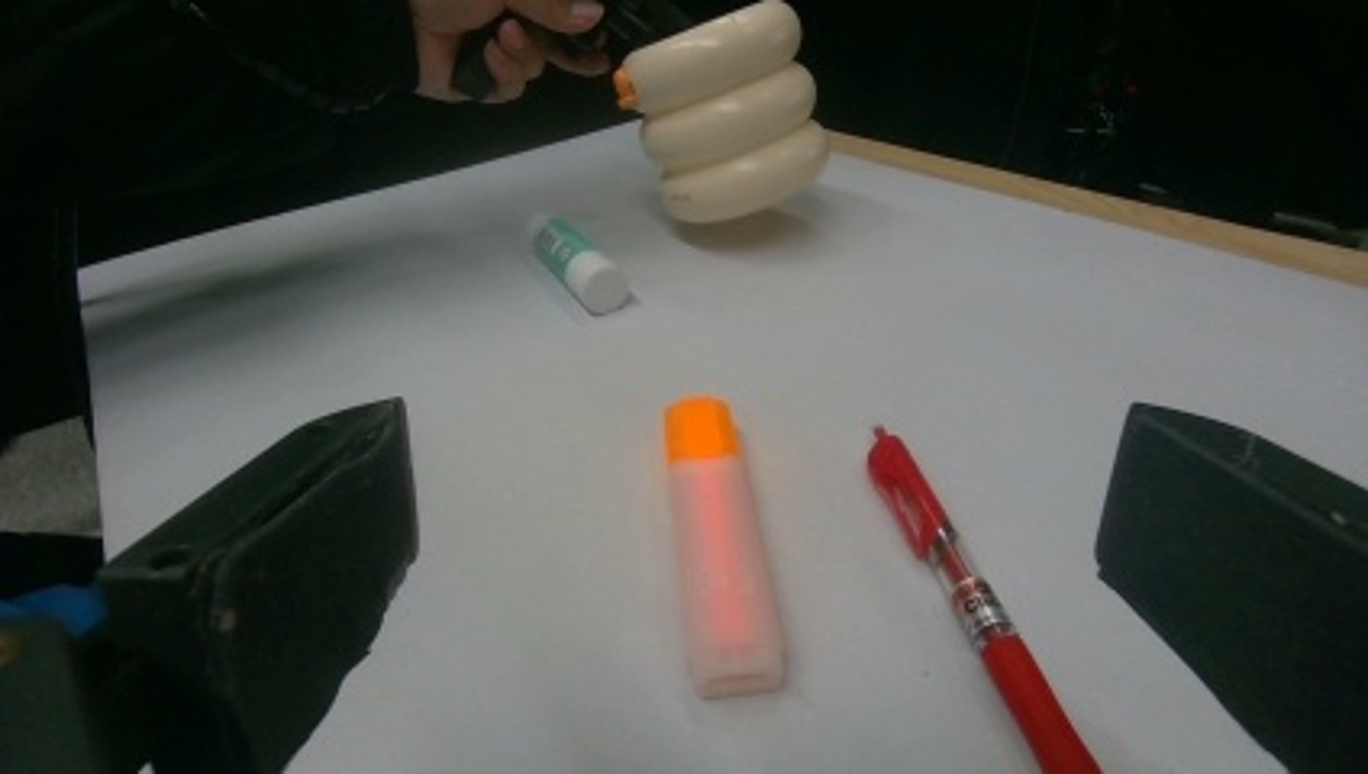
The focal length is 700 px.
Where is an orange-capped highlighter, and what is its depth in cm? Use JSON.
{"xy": [734, 640], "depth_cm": 18.3}
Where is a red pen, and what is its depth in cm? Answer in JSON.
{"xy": [898, 482], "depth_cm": 23.4}
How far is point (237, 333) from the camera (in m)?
0.372
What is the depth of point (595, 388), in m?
0.306
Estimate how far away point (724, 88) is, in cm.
36.0
